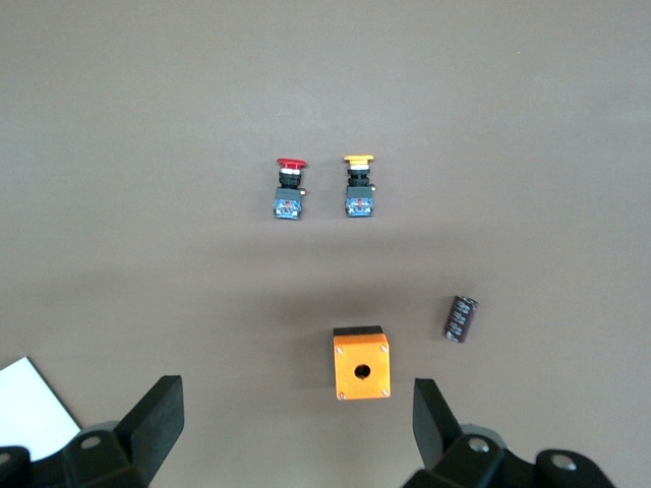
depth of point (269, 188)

540 millimeters

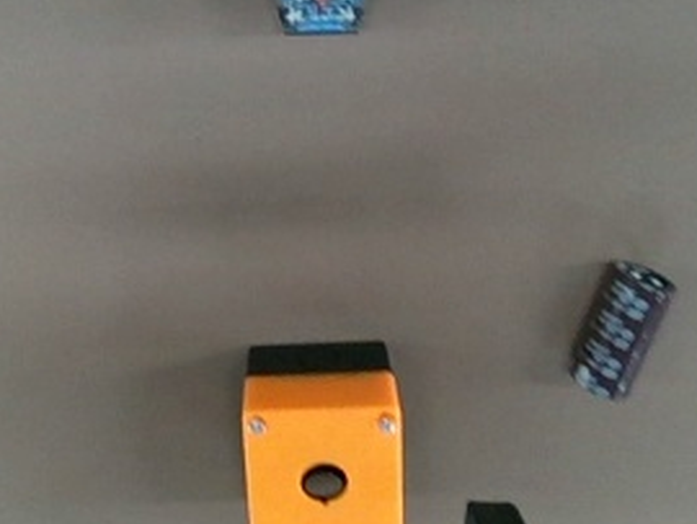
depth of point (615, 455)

555 millimeters

